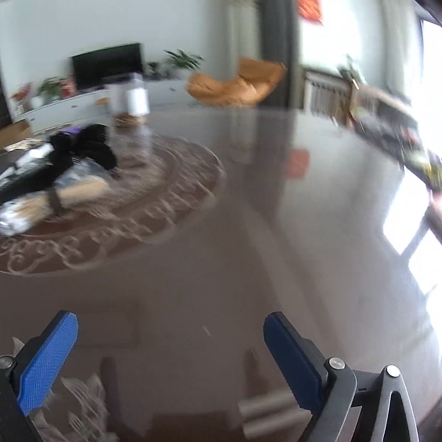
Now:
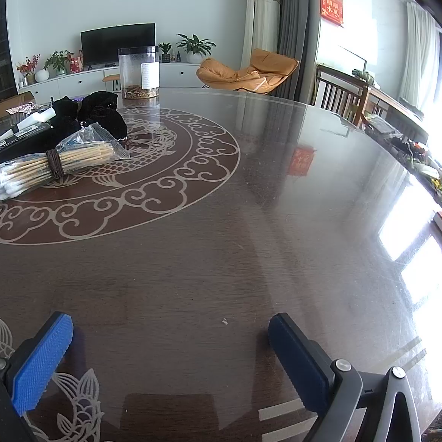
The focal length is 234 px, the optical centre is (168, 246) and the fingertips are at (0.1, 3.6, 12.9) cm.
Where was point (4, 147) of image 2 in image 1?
[7, 185]
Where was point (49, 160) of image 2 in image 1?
[49, 197]
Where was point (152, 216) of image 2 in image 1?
[145, 244]
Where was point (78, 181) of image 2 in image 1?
[76, 214]
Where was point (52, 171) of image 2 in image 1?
[52, 206]
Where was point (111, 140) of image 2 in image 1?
[103, 174]
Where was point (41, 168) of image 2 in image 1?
[43, 205]
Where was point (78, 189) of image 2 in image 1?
[77, 222]
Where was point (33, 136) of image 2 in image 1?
[32, 173]
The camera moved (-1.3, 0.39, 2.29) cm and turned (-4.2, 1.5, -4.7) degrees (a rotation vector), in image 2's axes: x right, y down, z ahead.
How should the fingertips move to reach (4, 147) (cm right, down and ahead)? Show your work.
Same point in image 1: (7, 185)
Lens distortion: too large to triangulate
Depth ≈ 20.8 cm
Right of the camera ≈ -19.4 cm
Down from the camera ≈ -11.8 cm
From the fingertips = (right, down, depth) − fingertips = (-19.4, -11.8, 20.8) − (0.1, 3.6, 12.9) = (-19.5, -15.4, 7.9) cm
Would the fingertips close on that exact spot? no
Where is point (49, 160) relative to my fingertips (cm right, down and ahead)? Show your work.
Same point in image 1: (49, 197)
Lens distortion: too large to triangulate
Depth ≈ 18.8 cm
Right of the camera ≈ -11.2 cm
Down from the camera ≈ -8.0 cm
From the fingertips = (right, down, depth) − fingertips = (-11.2, -8.0, 18.8) − (0.1, 3.6, 12.9) = (-11.3, -11.6, 5.9) cm
Would the fingertips close on that exact spot? no
